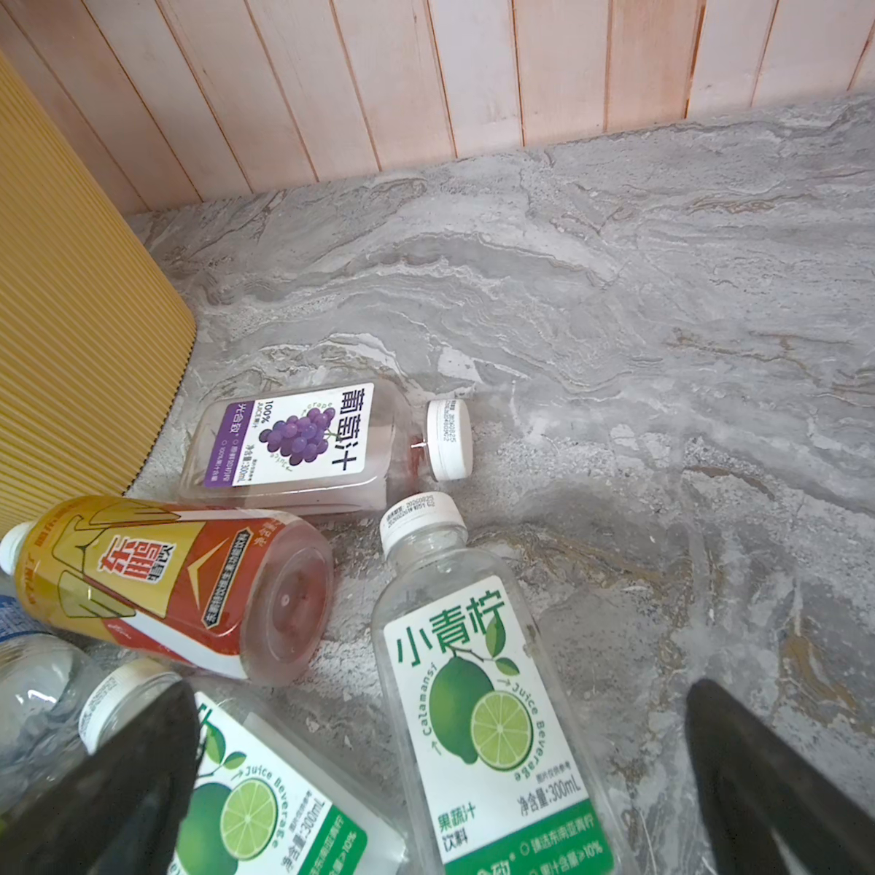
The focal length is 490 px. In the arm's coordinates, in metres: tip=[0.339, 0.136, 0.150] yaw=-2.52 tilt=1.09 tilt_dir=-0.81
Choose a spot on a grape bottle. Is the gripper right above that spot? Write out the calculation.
Grape bottle: pixel (305, 440)
Going straight down, the gripper lands at: (504, 742)
Gap right in the image ≈ -0.095 m
Gap up in the image ≈ 0.132 m
Image right, in the arm's axes = (cos(yaw), sin(yaw)) = (cos(-2.52), sin(-2.52)) = (-0.813, -0.582)
Image up, in the arm's axes = (-sin(yaw), cos(yaw)) = (0.582, -0.813)
Move = gap right × image right + gap up × image up = -0.095 × (-0.813, -0.582) + 0.132 × (0.582, -0.813) = (0.154, -0.052) m
New position = tip + move = (0.339, 0.136) + (0.154, -0.052) = (0.493, 0.084) m
Distance to move = √(0.154² + (-0.052)²) = 0.163 m
Lined up (within 0.02 m)? 0.163 ≥ 0.02, so no
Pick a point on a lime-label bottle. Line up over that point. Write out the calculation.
Lime-label bottle: pixel (485, 697)
Going straight down, the gripper lands at: (504, 742)
Gap right in the image ≈ -0.006 m
Gap up in the image ≈ 0.013 m
Image right, in the arm's axes = (cos(yaw), sin(yaw)) = (cos(-2.52), sin(-2.52)) = (-0.813, -0.582)
Image up, in the arm's axes = (-sin(yaw), cos(yaw)) = (0.582, -0.813)
Move = gap right × image right + gap up × image up = -0.006 × (-0.813, -0.582) + 0.013 × (0.582, -0.813) = (0.012, -0.007) m
New position = tip + move = (0.339, 0.136) + (0.012, -0.007) = (0.351, 0.129) m
Distance to move = √(0.012² + (-0.007)²) = 0.014 m
Lined up before moving (within 0.02 m)? 0.014 < 0.02, so yes
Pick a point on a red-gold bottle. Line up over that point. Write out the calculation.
Red-gold bottle: pixel (168, 584)
Going straight down, the gripper lands at: (504, 742)
Gap right in the image ≈ -0.133 m
Gap up in the image ≈ 0.055 m
Image right, in the arm's axes = (cos(yaw), sin(yaw)) = (cos(-2.52), sin(-2.52)) = (-0.813, -0.582)
Image up, in the arm's axes = (-sin(yaw), cos(yaw)) = (0.582, -0.813)
Move = gap right × image right + gap up × image up = -0.133 × (-0.813, -0.582) + 0.055 × (0.582, -0.813) = (0.140, 0.033) m
New position = tip + move = (0.339, 0.136) + (0.140, 0.033) = (0.479, 0.169) m
Distance to move = √(0.140² + 0.033²) = 0.144 m
Lined up before moving (within 0.02 m)? 0.144 ≥ 0.02, so no
